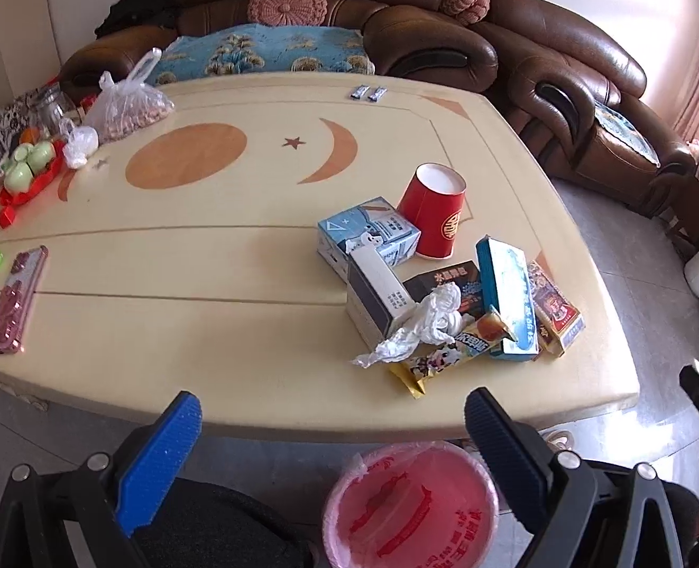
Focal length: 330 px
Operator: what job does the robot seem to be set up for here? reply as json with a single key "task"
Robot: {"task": "clearing empty packaging and rubbish off the table into the bin"}
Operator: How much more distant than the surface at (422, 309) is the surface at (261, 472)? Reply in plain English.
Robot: Relative to the surface at (422, 309), the surface at (261, 472) is further back by 38.6 centimetres.
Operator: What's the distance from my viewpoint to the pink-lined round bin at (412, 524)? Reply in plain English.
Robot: Looking through the camera, the pink-lined round bin at (412, 524) is about 52.5 centimetres away.
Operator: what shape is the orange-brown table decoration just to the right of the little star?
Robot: a crescent moon
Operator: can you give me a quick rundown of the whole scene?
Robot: two dark gripper arms reach toward a big cream table in a living room, with brown leather sofas behind it. a red cup, several small boxes, a wrapper and a crumpled tissue are bunched together on the right side, while a plastic bag and a red tray of greenish items sit at the far left. a pink-lined bin stands on the grey tiled floor in front of the table.
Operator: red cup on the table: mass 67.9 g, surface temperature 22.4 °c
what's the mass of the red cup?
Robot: the red cup's mass is 67.9 g.
